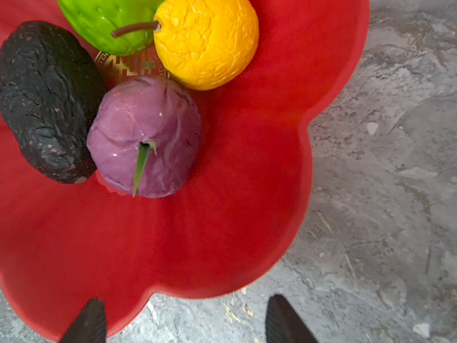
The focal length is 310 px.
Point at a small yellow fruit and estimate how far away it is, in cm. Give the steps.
Position in the image: (208, 35)
Opposite edges: (161, 61), (248, 0)
Size in the image = sqrt((248 - 161)^2 + (61 - 0)^2) = 106 px
Physical size: about 4.8 cm
Distance from the camera = focal length * physical size / size in the image = 310 * 4.8 / 106 = 14.0 cm
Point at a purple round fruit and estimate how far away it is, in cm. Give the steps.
Position in the image: (146, 129)
Opposite edges: (124, 191), (167, 79)
Size in the image = sqrt((167 - 124)^2 + (191 - 79)^2) = 120 px
Physical size: about 5.3 cm
Distance from the camera = focal length * physical size / size in the image = 310 * 5.3 / 120 = 13.7 cm
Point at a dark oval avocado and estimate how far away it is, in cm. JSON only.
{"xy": [52, 90], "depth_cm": 16.2}
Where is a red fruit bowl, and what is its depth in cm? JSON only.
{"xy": [71, 244], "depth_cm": 17.2}
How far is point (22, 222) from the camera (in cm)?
17.8
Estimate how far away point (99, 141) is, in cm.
14.4
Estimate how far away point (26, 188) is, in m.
0.19
